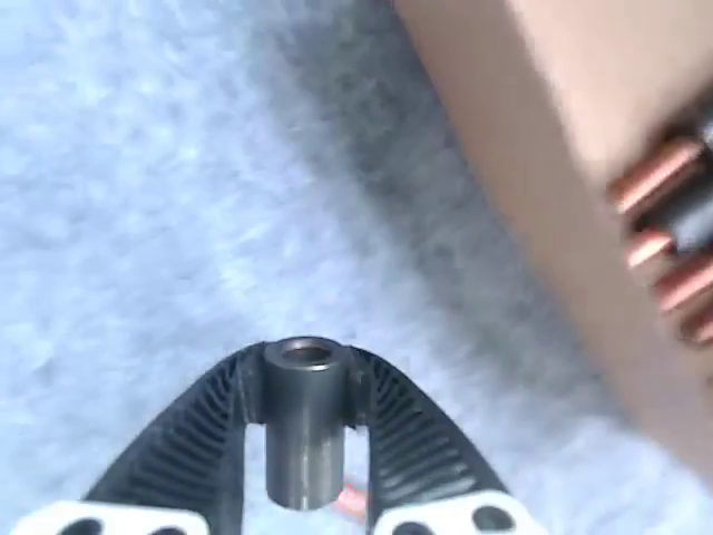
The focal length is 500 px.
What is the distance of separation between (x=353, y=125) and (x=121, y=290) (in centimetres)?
8.9

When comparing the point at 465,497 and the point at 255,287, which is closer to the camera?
the point at 465,497

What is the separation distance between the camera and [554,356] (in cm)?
17.7

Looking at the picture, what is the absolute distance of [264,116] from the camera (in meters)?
0.16

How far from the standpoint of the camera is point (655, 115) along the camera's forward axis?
165mm

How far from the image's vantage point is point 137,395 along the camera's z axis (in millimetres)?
163

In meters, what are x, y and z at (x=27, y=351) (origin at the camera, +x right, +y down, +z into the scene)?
(-0.099, 0.029, 0.157)

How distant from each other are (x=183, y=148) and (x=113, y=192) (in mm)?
25

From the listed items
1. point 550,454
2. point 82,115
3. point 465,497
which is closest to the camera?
point 465,497

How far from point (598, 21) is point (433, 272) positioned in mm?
93

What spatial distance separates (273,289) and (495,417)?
9.0 cm

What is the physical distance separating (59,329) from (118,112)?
0.07m

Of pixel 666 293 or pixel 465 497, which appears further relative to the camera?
pixel 666 293

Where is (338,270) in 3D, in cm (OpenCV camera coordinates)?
(-0.4, 0.4, 16.6)

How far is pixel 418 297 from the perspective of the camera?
0.556ft

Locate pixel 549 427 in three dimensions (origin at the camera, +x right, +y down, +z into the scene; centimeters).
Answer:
(7.2, 6.0, 18.2)

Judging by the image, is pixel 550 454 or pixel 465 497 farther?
pixel 550 454

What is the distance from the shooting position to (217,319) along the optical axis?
16.3cm

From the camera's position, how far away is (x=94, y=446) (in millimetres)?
164

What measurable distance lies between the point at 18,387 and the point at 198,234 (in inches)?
2.90

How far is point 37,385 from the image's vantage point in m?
0.16

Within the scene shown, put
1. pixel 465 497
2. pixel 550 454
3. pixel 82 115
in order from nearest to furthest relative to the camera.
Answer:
pixel 465 497 → pixel 82 115 → pixel 550 454

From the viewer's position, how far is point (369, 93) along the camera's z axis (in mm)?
160
